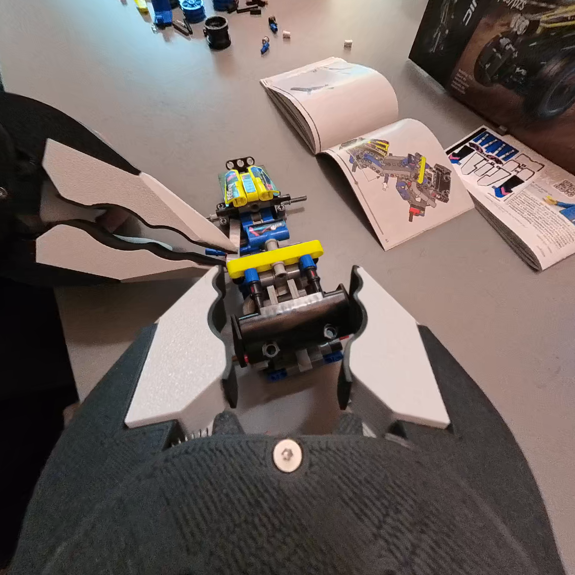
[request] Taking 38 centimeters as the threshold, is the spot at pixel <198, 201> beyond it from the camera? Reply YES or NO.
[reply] NO
